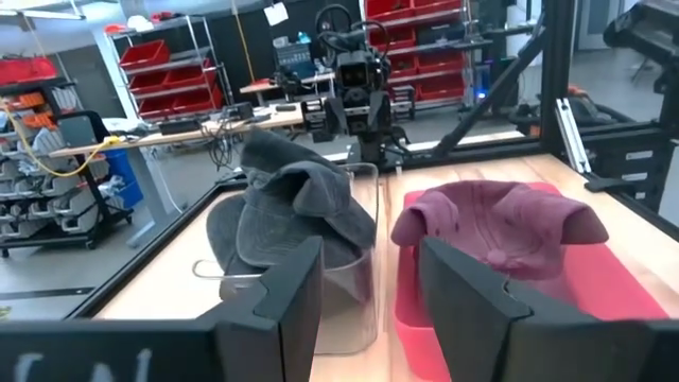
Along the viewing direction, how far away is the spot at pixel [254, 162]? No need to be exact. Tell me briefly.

Looks like 0.4 m.

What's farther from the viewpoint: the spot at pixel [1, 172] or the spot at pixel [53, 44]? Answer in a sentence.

My answer is the spot at pixel [53, 44].

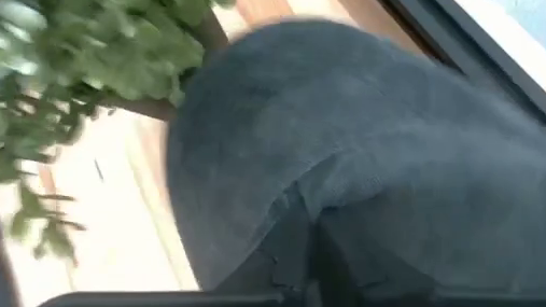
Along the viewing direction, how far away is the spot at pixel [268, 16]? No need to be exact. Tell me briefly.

Looks like 0.2 m.

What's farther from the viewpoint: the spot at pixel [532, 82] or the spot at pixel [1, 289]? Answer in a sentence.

My answer is the spot at pixel [1, 289].

